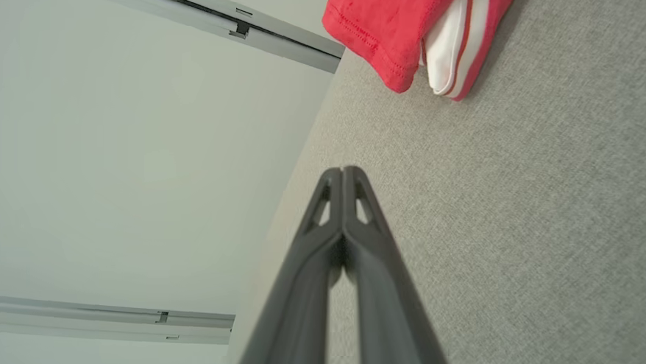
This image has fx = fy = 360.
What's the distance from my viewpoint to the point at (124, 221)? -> 102.3 cm.
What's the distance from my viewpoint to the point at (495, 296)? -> 19.4 cm.
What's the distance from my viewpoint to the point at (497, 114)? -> 20.4 cm.
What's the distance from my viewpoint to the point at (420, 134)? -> 26.3 cm.
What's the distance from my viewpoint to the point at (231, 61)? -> 80.2 cm.
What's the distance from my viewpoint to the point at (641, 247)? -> 13.9 cm.
